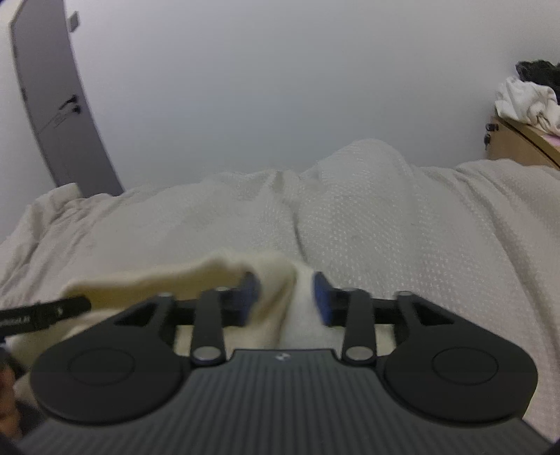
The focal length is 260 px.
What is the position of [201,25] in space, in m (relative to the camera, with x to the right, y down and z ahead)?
(-0.254, -0.593, 0.596)

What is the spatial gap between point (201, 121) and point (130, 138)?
395 millimetres

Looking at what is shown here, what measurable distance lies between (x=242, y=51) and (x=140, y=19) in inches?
17.64

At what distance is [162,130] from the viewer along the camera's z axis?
85.7 centimetres

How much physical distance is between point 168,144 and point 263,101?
0.427m

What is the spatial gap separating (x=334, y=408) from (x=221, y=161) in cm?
89.5

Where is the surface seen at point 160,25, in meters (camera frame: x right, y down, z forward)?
(-0.413, -0.651, 0.610)

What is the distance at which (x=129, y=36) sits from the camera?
64.6 cm

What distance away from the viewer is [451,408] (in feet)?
0.109

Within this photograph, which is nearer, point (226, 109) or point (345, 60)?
point (345, 60)

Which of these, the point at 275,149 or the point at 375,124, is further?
the point at 275,149

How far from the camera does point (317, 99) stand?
0.666 m

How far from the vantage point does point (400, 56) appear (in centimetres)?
52.8

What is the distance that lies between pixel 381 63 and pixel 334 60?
127 millimetres

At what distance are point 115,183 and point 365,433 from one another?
1.419m

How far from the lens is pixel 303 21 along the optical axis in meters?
0.537

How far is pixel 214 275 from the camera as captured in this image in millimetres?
143

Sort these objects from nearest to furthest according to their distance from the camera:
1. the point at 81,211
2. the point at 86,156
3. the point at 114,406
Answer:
1. the point at 114,406
2. the point at 81,211
3. the point at 86,156

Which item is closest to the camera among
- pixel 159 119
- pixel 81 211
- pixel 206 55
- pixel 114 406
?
pixel 114 406

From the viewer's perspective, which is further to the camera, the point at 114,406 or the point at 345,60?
the point at 345,60

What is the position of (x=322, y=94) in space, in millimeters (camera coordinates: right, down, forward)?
(106, -349, 654)

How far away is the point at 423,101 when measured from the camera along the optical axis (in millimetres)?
583

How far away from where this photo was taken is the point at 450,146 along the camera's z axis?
63.1cm
